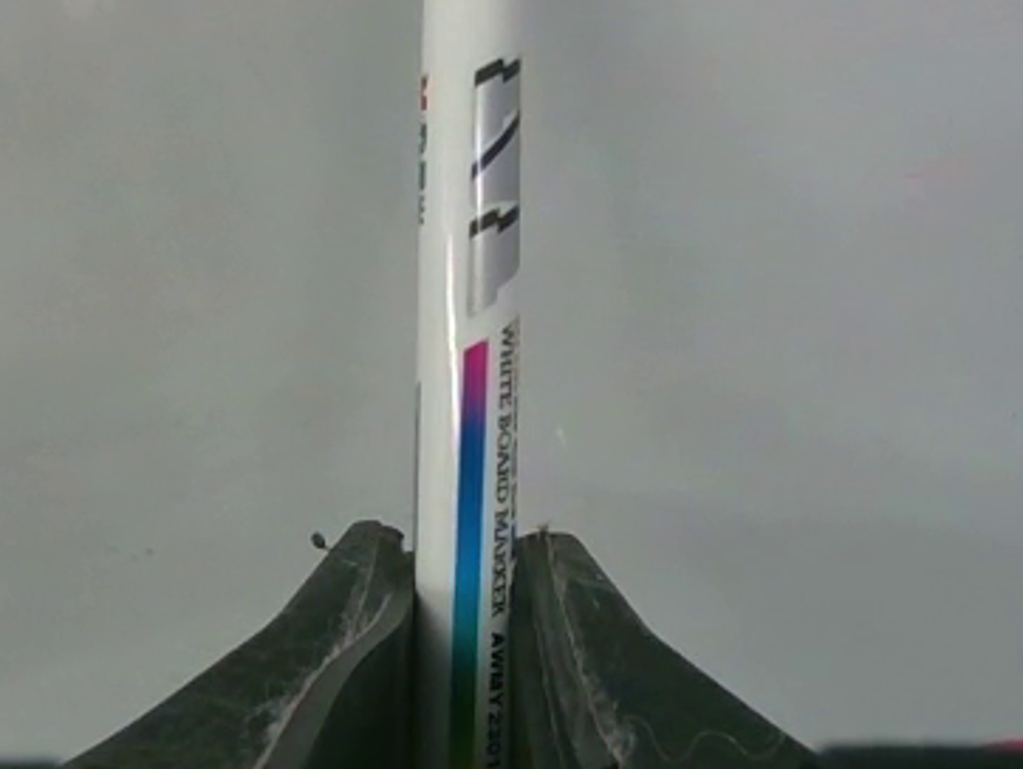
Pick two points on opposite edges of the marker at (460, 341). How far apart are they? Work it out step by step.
True size ≈ 1.0 cm
Edge pixels: (419, 341), (518, 342)
Apparent size = √((518 − 419)² + (342 − 341)²) = 99 px
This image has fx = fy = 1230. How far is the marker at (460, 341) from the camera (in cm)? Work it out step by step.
Distance from the camera = focal length × true size / apparent size = 1230 × 1.0 / 99 = 12.4 cm
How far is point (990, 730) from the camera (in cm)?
24.4
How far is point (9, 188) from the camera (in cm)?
16.3
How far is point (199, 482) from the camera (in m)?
0.20
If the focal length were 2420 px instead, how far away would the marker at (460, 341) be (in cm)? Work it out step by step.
Distance from the camera = focal length × true size / apparent size = 2420 × 1.0 / 99 = 24.4 cm
